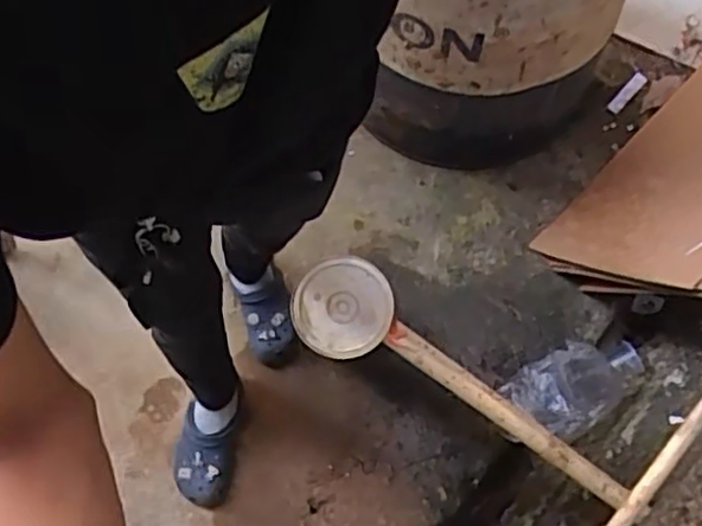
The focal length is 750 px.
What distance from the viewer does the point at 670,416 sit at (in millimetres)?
1440

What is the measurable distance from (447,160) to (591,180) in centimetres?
34.1

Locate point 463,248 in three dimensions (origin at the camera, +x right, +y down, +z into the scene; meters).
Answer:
(0.243, -0.032, 1.628)

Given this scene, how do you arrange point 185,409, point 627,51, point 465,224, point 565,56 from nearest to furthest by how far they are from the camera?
point 565,56 → point 185,409 → point 465,224 → point 627,51

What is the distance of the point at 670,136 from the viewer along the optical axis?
1669 mm

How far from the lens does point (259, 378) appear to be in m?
1.52

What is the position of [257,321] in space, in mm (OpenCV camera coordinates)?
(-185, 117, 1500)

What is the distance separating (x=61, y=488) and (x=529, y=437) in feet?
3.29

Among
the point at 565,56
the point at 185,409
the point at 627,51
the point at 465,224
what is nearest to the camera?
the point at 565,56

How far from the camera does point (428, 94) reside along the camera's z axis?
1567mm

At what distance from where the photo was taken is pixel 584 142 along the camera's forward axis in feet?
5.64

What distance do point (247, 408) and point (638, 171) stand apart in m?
0.98

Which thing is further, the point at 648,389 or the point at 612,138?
the point at 612,138

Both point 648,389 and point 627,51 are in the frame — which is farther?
point 627,51

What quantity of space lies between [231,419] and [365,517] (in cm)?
31.6

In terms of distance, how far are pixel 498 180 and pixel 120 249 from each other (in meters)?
1.12

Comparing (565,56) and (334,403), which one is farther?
(334,403)

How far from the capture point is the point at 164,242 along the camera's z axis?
732mm

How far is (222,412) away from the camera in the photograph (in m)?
1.41

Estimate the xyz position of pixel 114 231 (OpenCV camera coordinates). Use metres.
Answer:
(-0.226, -0.030, 0.720)

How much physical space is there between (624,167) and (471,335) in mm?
526

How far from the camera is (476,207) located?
65.65 inches

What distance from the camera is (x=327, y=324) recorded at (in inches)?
50.82
